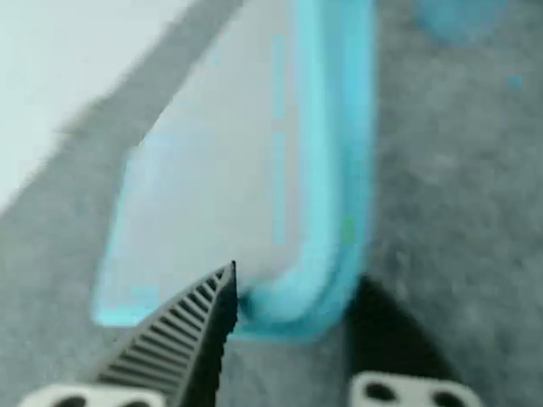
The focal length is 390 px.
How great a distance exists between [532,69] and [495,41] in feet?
0.081

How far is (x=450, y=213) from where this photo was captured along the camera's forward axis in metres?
0.164

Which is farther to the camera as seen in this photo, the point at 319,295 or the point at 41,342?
the point at 41,342

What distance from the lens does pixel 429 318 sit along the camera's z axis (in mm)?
152

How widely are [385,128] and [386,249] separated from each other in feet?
0.208

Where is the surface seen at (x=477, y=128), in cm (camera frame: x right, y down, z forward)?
(9.0, -3.3, 17.4)

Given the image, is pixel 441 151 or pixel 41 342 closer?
pixel 441 151

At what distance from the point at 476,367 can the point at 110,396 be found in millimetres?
123

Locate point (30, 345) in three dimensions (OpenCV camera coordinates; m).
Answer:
(-0.156, 0.092, 0.255)

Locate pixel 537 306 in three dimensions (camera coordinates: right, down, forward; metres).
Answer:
(0.092, 0.036, 0.137)

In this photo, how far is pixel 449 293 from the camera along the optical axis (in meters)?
0.152

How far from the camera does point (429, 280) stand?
15.7cm

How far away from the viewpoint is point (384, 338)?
0.089 metres

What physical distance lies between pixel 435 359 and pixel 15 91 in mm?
397

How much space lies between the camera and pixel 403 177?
18.1 cm

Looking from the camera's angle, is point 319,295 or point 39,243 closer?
point 319,295

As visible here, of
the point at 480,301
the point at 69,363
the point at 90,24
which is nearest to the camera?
the point at 480,301

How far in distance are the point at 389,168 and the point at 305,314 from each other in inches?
4.11

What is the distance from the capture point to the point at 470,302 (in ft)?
0.484

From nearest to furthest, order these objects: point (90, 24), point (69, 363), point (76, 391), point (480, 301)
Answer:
point (76, 391)
point (480, 301)
point (69, 363)
point (90, 24)

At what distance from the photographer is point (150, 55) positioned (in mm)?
358

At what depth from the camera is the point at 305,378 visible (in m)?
0.165

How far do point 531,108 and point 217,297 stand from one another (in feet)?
0.500
